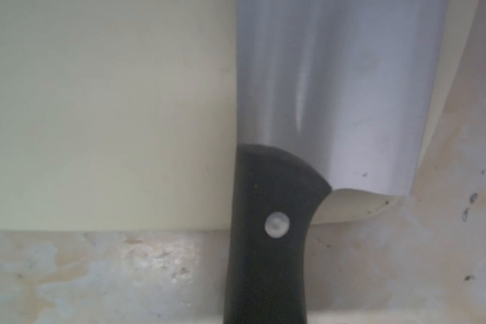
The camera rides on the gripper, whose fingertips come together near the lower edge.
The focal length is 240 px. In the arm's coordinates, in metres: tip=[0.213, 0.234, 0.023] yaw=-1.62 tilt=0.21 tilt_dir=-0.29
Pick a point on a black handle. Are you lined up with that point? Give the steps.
Black handle: pixel (265, 281)
Spot straight below the gripper: (274, 322)
Offset right in the image ≈ -0.003 m
Offset up in the image ≈ 0.027 m
Image right, in the arm's axes = (cos(yaw), sin(yaw)) = (cos(-1.62), sin(-1.62)) = (-0.049, -0.999)
Image up, in the arm's axes = (-sin(yaw), cos(yaw)) = (0.999, -0.049)
Move = offset right × image right + offset up × image up = -0.003 × (-0.049, -0.999) + 0.027 × (0.999, -0.049) = (0.027, 0.002) m
Goal = tip + move = (0.213, 0.234) + (0.027, 0.002) = (0.240, 0.236) m
Distance to move = √(0.027² + 0.002²) = 0.027 m
Lined up (within 0.02 m)? 0.027 ≥ 0.02, so no
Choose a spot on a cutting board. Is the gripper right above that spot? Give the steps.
Cutting board: pixel (80, 94)
Spot straight below the gripper: (274, 322)
Offset right in the image ≈ -0.059 m
Offset up in the image ≈ 0.079 m
Image right, in the arm's axes = (cos(yaw), sin(yaw)) = (cos(-1.62), sin(-1.62)) = (-0.049, -0.999)
Image up, in the arm's axes = (-sin(yaw), cos(yaw)) = (0.999, -0.049)
Move = offset right × image right + offset up × image up = -0.059 × (-0.049, -0.999) + 0.079 × (0.999, -0.049) = (0.082, 0.055) m
Goal = tip + move = (0.213, 0.234) + (0.082, 0.055) = (0.295, 0.289) m
Distance to move = √(0.082² + 0.055²) = 0.099 m
Lined up (within 0.02 m)? 0.099 ≥ 0.02, so no
